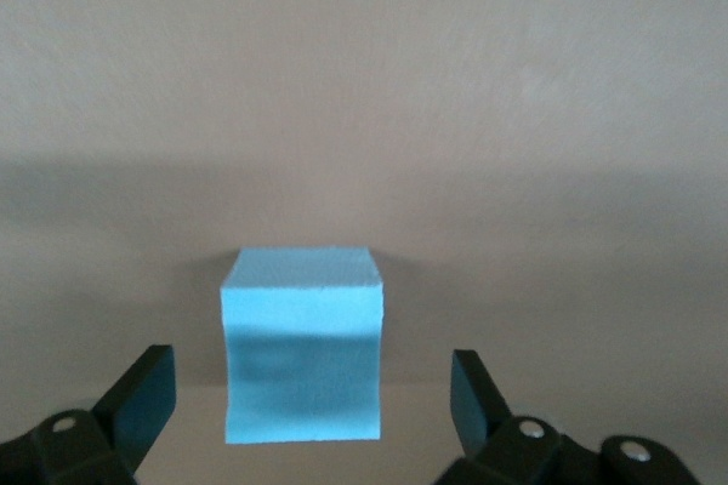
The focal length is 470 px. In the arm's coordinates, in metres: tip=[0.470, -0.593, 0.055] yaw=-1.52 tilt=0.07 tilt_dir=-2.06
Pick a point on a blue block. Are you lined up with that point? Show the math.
Blue block: at (301, 359)
Spot straight below the gripper: (314, 376)
Gap right in the picture ≈ -0.005 m
Gap up in the picture ≈ 0.007 m
Picture right, in the arm's axes = (cos(yaw), sin(yaw)) = (cos(-1.52), sin(-1.52)) = (0.051, -0.999)
Picture up, in the arm's axes = (-sin(yaw), cos(yaw)) = (0.999, 0.051)
Move = gap right * picture right + gap up * picture up = -0.005 * (0.051, -0.999) + 0.007 * (0.999, 0.051) = (0.007, 0.005) m
New position = tip + move = (0.470, -0.593) + (0.007, 0.005) = (0.477, -0.588) m
Distance to move = sqrt(0.007^2 + 0.005^2) = 0.009 m
Lined up (within 0.02 m)? 0.009 < 0.02, so yes
